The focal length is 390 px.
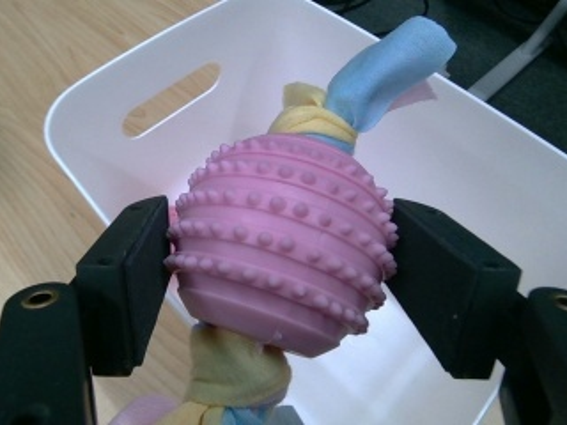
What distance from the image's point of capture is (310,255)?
0.076 meters

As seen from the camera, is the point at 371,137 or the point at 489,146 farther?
the point at 371,137

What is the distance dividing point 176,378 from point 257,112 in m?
0.220

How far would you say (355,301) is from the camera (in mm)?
83

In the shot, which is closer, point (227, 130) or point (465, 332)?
point (465, 332)

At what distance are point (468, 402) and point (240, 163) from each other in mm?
201

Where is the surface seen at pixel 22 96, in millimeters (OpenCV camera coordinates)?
(-268, -119, 370)

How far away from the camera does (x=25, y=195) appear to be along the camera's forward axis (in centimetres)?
32.0

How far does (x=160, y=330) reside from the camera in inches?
11.05

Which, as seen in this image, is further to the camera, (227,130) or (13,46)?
(13,46)

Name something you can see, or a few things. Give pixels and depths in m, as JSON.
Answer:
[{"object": "pink studded ball", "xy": [280, 254], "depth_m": 0.076}]

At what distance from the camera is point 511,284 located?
0.235ft

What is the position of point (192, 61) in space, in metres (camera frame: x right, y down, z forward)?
(-0.060, -0.099, 0.246)

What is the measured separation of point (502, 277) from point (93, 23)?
1.629 feet

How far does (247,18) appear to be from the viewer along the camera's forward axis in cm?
25.3

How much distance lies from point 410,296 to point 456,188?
18.8cm

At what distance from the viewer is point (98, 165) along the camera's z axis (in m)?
0.231

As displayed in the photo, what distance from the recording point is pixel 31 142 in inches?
13.59
